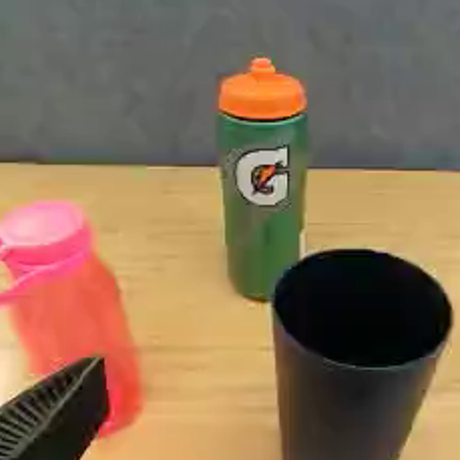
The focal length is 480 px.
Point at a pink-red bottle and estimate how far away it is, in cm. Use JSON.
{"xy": [63, 300], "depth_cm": 28.4}
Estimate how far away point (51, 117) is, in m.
0.69
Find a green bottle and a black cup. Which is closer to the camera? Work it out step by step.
Green bottle: at (264, 103), depth ~ 36.5 cm
Black cup: at (362, 316), depth ~ 29.6 cm
Depths: 29.6 < 36.5
Closer: black cup
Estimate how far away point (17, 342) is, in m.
0.43
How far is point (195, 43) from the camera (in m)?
0.64
